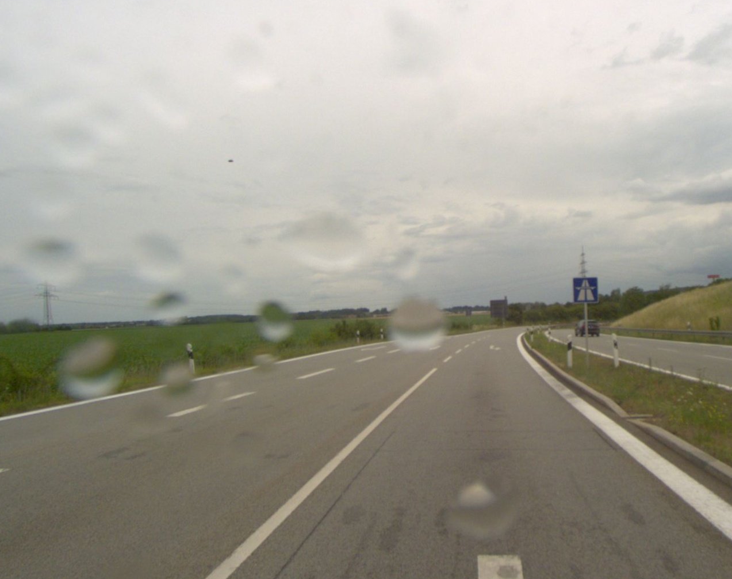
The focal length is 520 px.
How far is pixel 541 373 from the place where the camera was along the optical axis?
15.2 m

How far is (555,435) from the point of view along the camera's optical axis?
273 inches

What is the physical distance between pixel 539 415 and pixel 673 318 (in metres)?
46.2

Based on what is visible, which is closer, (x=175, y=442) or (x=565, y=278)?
(x=175, y=442)

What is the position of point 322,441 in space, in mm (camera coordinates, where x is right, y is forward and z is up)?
(-528, 7468, -2124)

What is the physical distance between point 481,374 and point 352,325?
103 feet

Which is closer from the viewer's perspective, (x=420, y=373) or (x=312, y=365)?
(x=420, y=373)

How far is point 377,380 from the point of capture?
14889mm

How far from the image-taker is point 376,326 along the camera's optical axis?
1848 inches

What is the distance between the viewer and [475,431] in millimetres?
7453

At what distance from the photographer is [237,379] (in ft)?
55.9

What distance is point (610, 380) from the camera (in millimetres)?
13070

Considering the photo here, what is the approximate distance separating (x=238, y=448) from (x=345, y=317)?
36.3 m

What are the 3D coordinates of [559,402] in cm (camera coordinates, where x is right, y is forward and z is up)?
(385, 960, -219)

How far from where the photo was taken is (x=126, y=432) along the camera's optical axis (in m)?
8.92

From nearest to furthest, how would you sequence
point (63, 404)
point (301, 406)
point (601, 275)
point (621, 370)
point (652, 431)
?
1. point (652, 431)
2. point (301, 406)
3. point (63, 404)
4. point (621, 370)
5. point (601, 275)

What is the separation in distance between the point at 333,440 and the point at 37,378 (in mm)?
11145

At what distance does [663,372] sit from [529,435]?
9018 millimetres

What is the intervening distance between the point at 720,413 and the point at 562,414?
2556mm

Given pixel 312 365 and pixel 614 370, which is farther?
pixel 312 365

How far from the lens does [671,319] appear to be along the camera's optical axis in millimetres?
45083

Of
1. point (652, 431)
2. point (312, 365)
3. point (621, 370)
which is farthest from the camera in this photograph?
point (312, 365)

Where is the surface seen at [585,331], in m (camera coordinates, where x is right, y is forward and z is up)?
(20.69, 45.74, -3.79)
